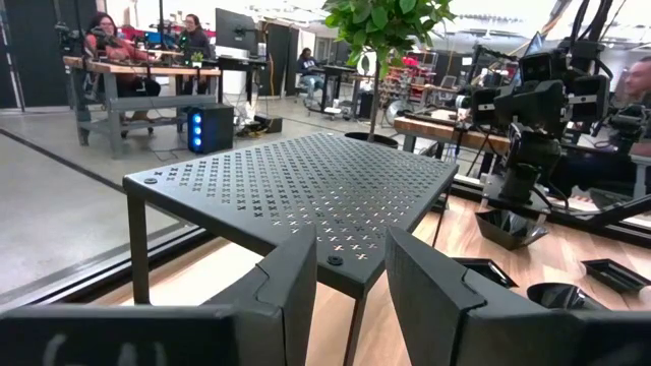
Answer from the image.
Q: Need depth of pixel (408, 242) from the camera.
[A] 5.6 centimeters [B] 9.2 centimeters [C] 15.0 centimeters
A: [B] 9.2 centimeters
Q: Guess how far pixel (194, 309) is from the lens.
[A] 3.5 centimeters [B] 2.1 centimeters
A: [A] 3.5 centimeters
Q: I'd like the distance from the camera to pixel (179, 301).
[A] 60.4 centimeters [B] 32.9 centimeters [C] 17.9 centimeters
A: [B] 32.9 centimeters
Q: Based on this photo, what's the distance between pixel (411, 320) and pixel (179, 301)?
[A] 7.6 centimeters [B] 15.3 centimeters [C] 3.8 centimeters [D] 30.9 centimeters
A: [D] 30.9 centimeters
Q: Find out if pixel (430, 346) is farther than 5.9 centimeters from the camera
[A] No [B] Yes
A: [B] Yes
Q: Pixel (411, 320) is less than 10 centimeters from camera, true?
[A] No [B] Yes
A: [B] Yes
